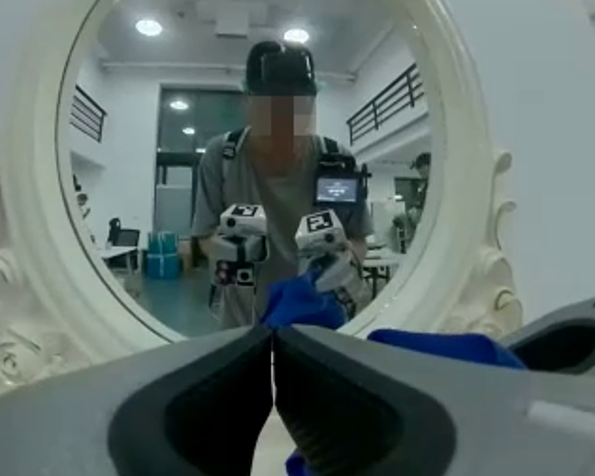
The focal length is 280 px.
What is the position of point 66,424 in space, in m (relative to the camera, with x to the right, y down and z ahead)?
(-0.047, 0.042, 0.046)

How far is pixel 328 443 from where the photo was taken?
84mm

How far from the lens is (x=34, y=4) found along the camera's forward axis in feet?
0.680

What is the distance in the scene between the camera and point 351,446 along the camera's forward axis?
0.074 meters

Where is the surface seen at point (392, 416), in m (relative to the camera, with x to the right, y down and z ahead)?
(0.022, 0.041, 0.061)

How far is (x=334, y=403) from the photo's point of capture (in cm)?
8.0

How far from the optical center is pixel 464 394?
63 mm

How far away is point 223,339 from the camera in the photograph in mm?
98

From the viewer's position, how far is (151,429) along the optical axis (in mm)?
51

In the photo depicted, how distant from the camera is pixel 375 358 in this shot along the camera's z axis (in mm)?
86

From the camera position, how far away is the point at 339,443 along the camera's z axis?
0.259 feet

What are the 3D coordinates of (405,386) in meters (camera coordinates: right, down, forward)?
(0.028, 0.039, 0.070)
